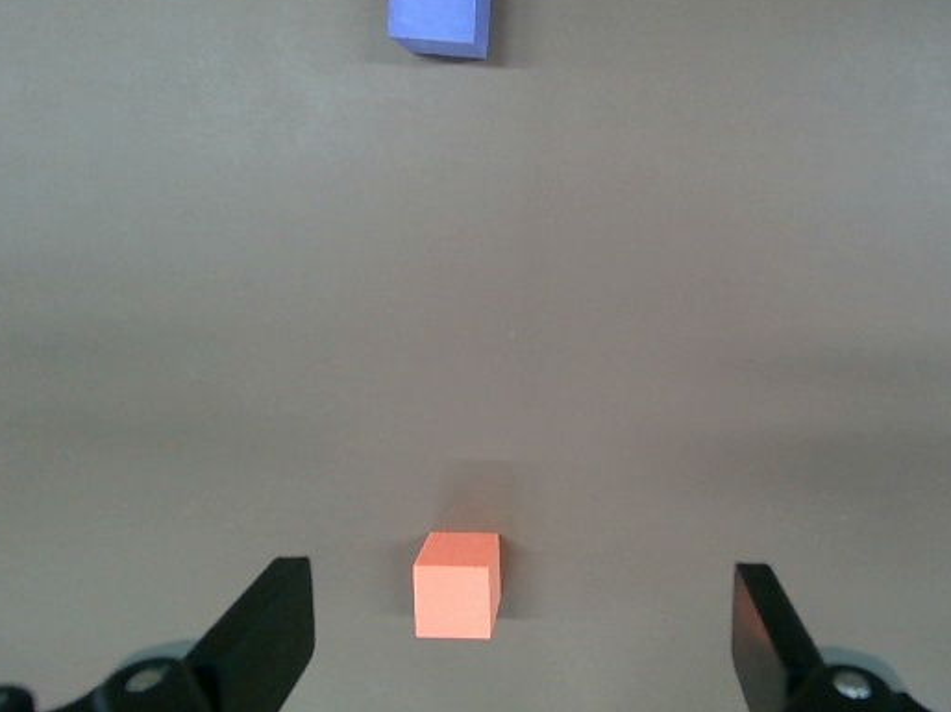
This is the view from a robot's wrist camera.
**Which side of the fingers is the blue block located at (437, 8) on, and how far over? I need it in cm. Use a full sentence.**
Taken left-right from the claw, the blue block located at (437, 8) is located 8.0 cm left.

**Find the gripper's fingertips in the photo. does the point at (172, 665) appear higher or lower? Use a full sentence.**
In the photo, the point at (172, 665) appears lower than the gripper's fingertips.

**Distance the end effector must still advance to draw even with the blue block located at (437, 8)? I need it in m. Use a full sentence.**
The fingertips would draw even with the blue block located at (437, 8) after a forward move of 0.350 m.

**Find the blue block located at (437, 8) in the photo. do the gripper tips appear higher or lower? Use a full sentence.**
In the photo, the gripper tips appear lower than the blue block located at (437, 8).

